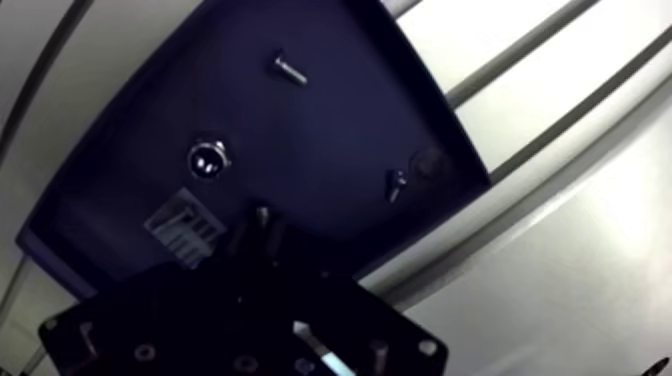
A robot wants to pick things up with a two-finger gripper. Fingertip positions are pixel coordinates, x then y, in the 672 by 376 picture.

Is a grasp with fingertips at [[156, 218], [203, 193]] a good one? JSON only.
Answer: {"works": false, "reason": "misses"}

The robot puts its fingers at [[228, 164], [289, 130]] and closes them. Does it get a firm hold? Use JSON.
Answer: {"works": false, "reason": "finger_hits_object"}

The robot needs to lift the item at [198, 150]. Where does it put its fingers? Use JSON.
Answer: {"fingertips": [[173, 129], [249, 176]]}

